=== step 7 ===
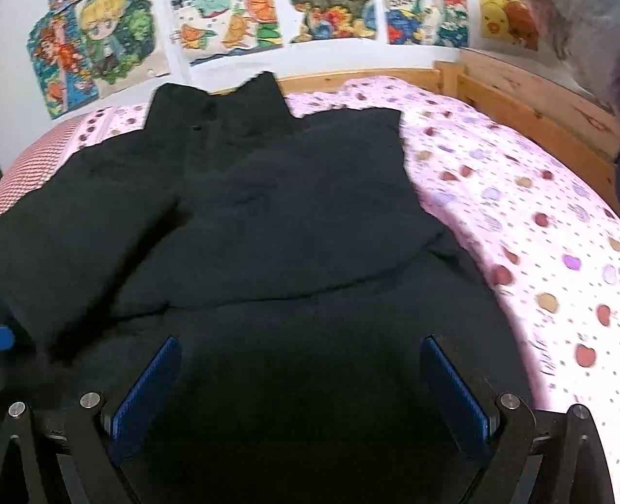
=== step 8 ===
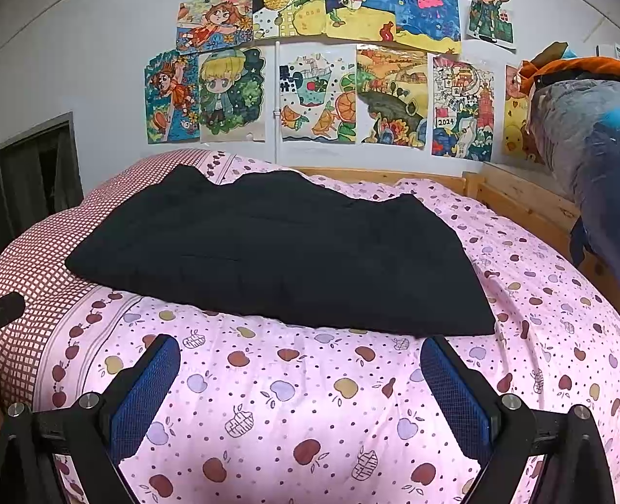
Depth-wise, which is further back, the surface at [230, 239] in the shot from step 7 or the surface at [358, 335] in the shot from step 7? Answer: the surface at [230, 239] in the shot from step 7
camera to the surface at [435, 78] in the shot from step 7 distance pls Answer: approximately 64.0 cm
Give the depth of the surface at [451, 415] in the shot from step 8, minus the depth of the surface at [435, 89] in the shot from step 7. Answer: -57.8 cm
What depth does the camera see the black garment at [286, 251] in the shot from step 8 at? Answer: approximately 31.1 cm
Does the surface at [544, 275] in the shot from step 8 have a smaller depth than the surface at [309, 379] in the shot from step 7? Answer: no
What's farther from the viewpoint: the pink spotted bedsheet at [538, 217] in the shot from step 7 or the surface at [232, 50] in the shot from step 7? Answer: the surface at [232, 50] in the shot from step 7
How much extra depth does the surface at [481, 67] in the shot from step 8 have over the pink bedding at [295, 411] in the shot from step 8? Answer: approximately 60.4 cm
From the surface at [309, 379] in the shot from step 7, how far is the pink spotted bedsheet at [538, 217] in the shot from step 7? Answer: approximately 22.5 cm
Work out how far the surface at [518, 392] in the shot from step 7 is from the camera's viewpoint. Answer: approximately 11.0 cm
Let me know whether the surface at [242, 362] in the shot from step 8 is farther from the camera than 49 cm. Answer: no
